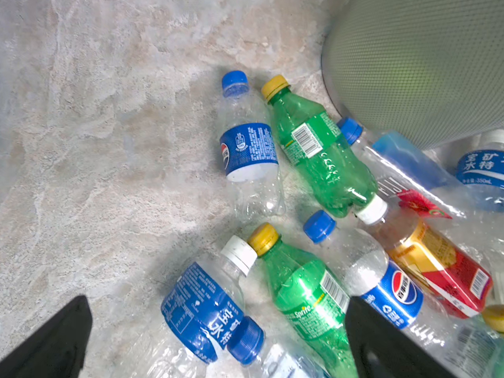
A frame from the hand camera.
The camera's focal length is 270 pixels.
in the photo, which way should the gripper shift sideways to get in line with the green bottle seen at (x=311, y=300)?
1: left
2: right
2

Can you tell me which way the gripper should slide sideways to line up with the blue cap seen at (x=245, y=342)?
1: right
2: left
1

